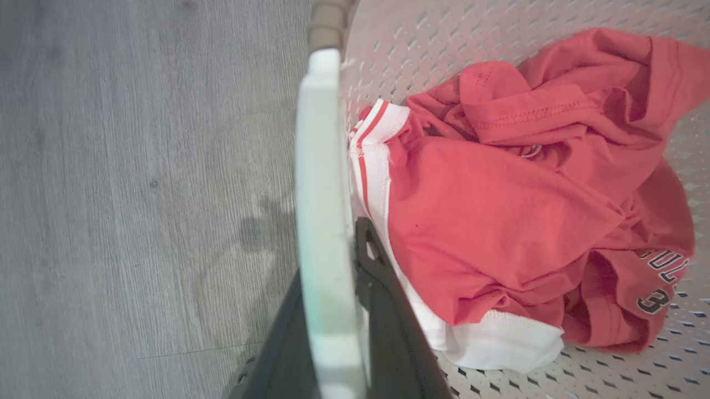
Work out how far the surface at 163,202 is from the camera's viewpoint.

14.2 in

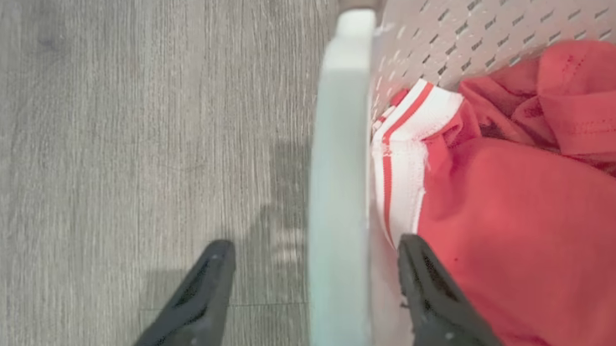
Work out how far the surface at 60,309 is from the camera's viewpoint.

9.5 in

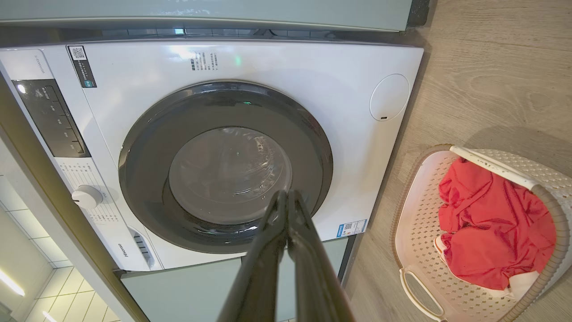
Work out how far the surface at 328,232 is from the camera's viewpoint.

29.8 in

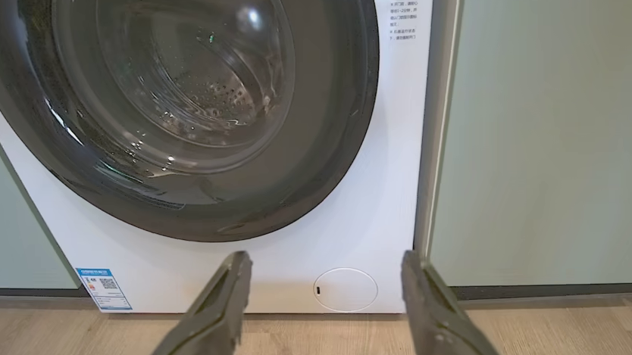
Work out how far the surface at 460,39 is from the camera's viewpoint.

18.0 in

